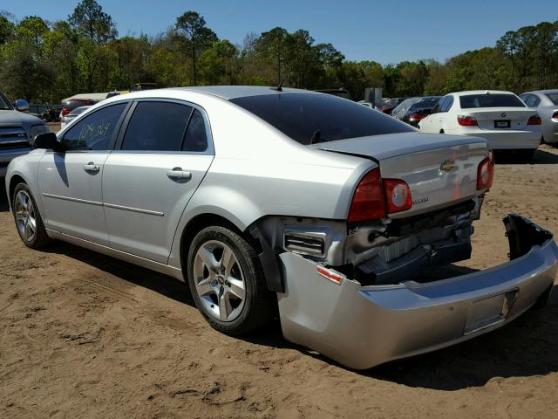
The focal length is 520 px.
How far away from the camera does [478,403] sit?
2615mm

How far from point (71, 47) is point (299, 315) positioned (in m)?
64.4

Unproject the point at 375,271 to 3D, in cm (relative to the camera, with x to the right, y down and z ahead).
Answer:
(53, 34, 288)

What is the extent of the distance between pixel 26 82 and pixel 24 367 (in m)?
51.7

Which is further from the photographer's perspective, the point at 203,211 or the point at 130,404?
the point at 203,211

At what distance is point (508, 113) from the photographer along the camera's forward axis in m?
10.8

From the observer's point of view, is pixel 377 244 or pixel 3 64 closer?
pixel 377 244

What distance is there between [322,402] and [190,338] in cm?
113

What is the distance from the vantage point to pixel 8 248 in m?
5.66

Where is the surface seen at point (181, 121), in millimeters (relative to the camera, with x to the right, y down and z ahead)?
(-700, -631, 3775)

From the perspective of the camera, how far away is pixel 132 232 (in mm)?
3982

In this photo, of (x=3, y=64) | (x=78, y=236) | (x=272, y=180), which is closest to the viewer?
(x=272, y=180)

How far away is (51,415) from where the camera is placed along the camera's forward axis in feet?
8.64

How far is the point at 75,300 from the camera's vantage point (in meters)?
4.16

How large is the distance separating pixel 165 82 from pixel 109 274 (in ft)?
225

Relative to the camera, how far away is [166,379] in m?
2.96

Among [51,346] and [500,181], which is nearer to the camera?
[51,346]

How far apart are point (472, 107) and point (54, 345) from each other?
10.00 metres

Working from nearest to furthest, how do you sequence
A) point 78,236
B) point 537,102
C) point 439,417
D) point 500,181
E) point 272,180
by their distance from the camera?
1. point 439,417
2. point 272,180
3. point 78,236
4. point 500,181
5. point 537,102

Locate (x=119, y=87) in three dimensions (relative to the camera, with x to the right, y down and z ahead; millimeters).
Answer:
(-19118, -14534, 62625)

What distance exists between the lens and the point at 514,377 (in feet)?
9.37

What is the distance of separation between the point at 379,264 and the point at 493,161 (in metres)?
1.22

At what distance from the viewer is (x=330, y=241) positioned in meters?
2.74
